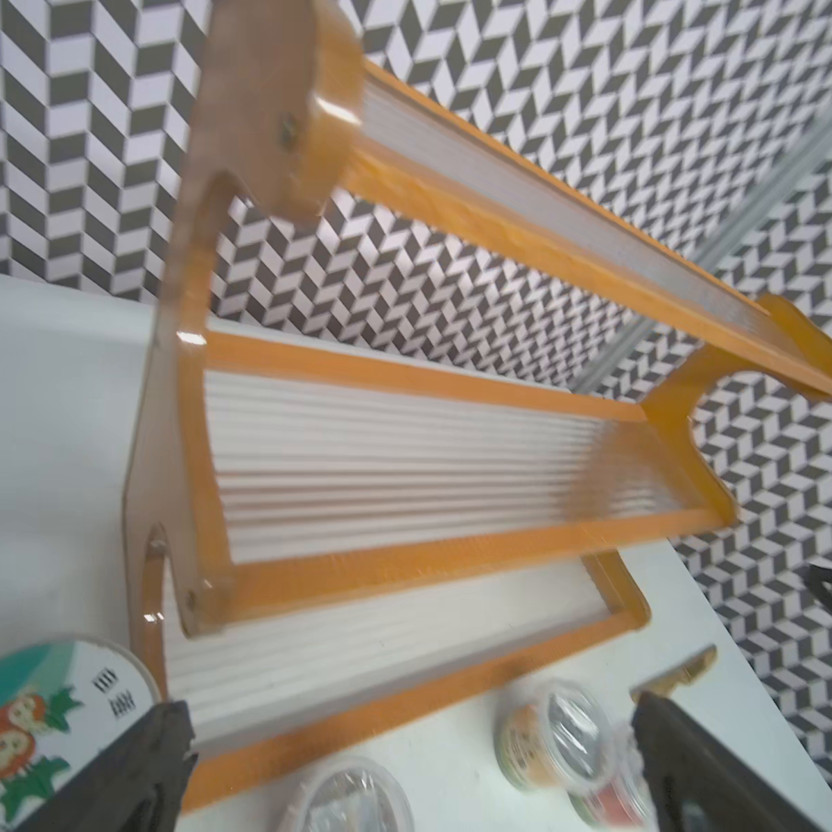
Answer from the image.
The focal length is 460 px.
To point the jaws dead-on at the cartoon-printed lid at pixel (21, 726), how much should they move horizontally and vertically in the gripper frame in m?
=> left: 0.140 metres, down: 0.085 metres
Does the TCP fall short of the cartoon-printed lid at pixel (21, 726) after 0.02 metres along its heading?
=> yes
